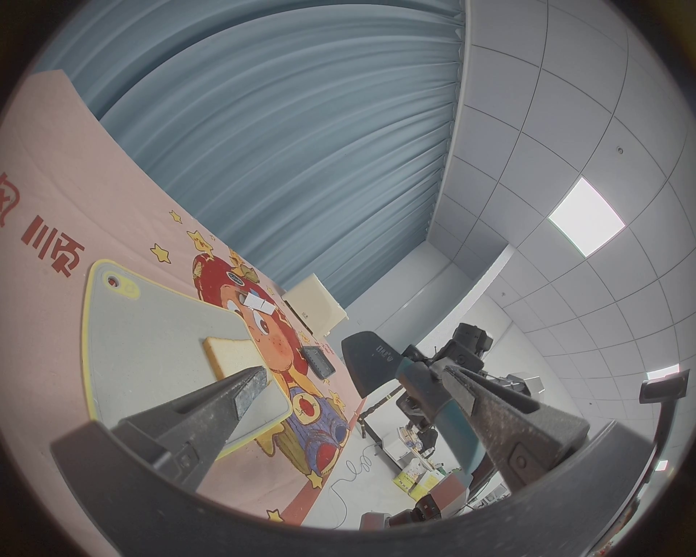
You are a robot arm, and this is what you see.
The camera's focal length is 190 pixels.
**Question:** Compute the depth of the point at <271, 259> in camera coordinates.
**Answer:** 135.9 centimeters

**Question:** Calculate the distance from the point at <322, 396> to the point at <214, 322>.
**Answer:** 28.5 centimeters

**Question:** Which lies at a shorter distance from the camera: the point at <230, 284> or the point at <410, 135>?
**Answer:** the point at <230, 284>

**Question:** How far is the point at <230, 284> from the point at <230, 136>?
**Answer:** 73.3 centimeters

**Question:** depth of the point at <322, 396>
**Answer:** 38.2 centimeters

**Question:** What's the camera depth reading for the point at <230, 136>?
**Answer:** 62.6 centimeters

